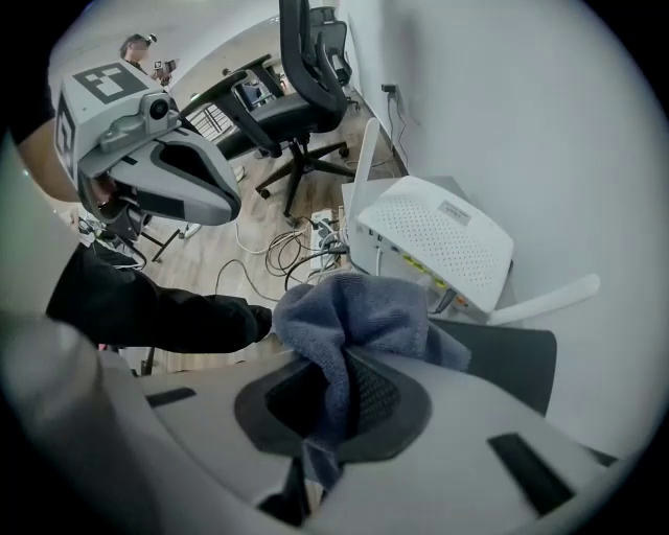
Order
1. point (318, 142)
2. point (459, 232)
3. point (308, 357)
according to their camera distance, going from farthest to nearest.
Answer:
1. point (318, 142)
2. point (459, 232)
3. point (308, 357)

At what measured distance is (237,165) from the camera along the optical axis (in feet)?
4.263

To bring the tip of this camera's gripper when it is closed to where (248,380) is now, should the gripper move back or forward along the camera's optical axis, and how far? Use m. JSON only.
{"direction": "back", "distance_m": 0.053}

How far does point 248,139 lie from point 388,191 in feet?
1.975

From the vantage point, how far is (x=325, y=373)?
0.081m

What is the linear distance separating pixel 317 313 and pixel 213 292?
0.953 meters

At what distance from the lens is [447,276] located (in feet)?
0.449

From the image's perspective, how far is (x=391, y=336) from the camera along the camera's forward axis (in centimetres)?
9.4

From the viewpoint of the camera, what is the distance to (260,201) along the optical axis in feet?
3.082

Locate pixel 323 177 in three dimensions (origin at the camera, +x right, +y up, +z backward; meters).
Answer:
(-0.087, 0.555, -0.881)

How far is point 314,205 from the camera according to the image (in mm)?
800

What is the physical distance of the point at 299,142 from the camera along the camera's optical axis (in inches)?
25.05

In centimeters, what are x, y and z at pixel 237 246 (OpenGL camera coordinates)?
(-58.4, 12.9, -82.8)

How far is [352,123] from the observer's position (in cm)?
113.6

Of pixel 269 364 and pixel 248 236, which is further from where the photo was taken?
pixel 248 236

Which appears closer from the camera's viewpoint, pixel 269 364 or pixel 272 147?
pixel 269 364

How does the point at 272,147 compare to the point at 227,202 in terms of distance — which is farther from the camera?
the point at 272,147

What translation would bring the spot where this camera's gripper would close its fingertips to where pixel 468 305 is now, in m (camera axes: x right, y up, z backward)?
(0.141, 0.015, -0.026)

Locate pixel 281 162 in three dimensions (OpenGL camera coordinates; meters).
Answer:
(-0.453, 0.855, -1.097)

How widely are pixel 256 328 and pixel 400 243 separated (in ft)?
1.672

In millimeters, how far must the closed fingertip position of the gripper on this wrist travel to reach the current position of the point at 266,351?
653

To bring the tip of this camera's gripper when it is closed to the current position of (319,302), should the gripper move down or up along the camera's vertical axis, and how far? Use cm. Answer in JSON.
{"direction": "up", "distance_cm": 3.1}

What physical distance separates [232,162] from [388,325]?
2147mm

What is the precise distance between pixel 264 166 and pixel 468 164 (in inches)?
56.15

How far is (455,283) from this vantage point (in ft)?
0.437

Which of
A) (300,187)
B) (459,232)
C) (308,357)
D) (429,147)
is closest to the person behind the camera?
(308,357)

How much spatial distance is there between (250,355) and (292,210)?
76.0cm
